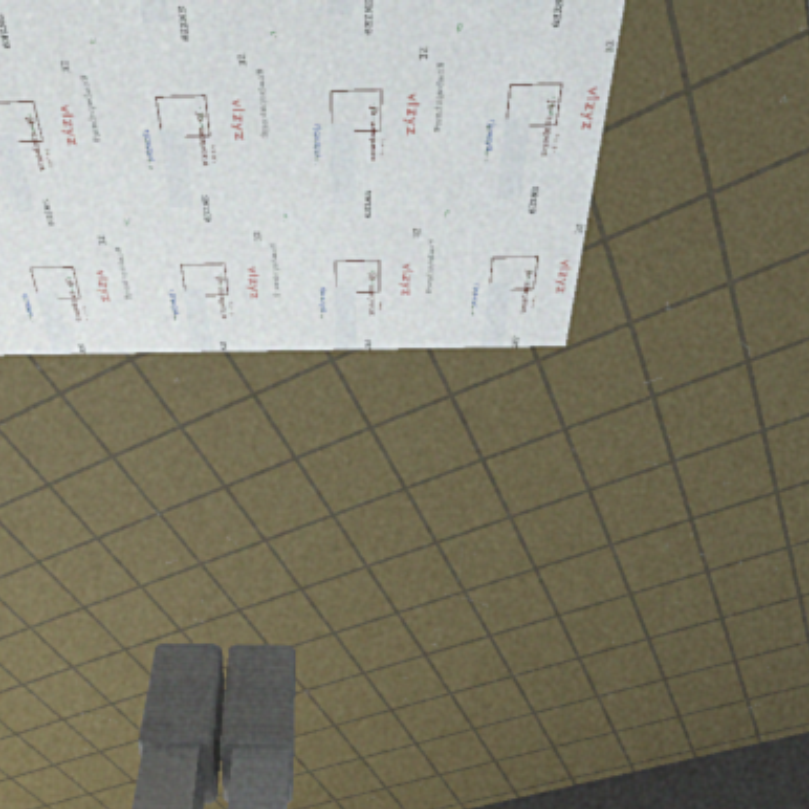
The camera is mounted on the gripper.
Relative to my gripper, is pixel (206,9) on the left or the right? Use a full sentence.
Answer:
The side of the gripper that pixel (206,9) is on is the left.
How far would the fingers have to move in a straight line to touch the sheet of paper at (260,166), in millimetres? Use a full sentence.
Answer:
The sheet of paper sits 291 mm from the gripper's fingertips.
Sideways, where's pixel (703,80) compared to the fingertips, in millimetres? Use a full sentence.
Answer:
The lateral move that lines the hand up with pixel (703,80) is 175 mm right.
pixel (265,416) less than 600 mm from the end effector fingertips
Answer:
Yes.
